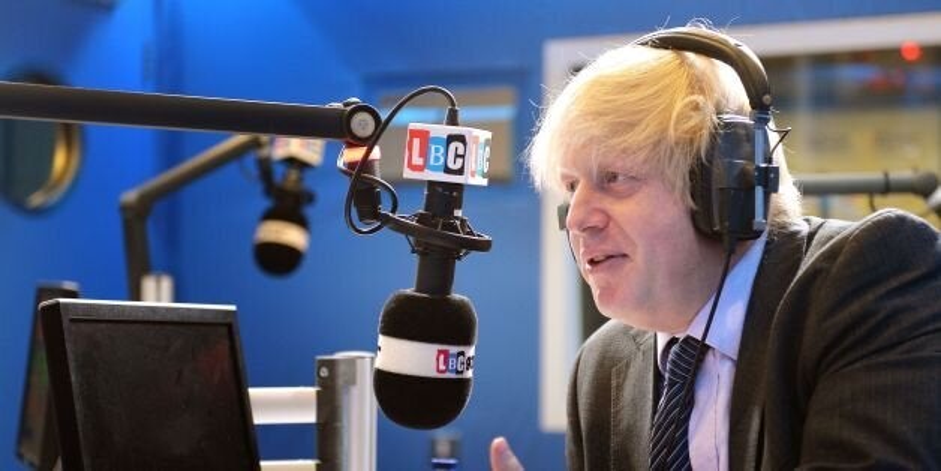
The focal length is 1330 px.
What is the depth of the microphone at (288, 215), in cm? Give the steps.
Opposite edges: (293, 138), (272, 276)
True size parallel to the image plane ≈ 32.5 cm
Apparent size = √((293 − 272)² + (276 − 138)²) = 140 px
Distance from the camera = focal length × true size ÷ apparent size = 1330 × 32.5 ÷ 140 = 308.8 cm
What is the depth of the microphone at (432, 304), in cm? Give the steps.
Opposite edges: (446, 182), (419, 430)
True size parallel to the image plane ≈ 23.4 cm
Apparent size = √((446 − 419)² + (430 − 182)²) = 249 px
Distance from the camera = focal length × true size ÷ apparent size = 1330 × 23.4 ÷ 249 = 125.0 cm
